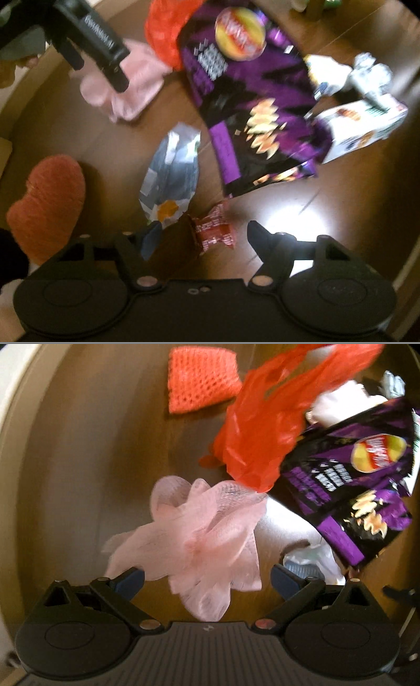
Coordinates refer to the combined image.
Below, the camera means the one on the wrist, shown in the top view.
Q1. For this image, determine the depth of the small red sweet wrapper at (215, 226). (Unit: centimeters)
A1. 24.5

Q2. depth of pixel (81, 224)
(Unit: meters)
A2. 0.276

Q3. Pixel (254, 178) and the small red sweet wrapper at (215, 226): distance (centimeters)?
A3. 7.7

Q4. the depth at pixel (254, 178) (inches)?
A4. 9.2

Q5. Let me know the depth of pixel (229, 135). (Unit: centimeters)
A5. 24.1

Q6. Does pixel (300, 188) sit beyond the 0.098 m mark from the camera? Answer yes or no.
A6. Yes

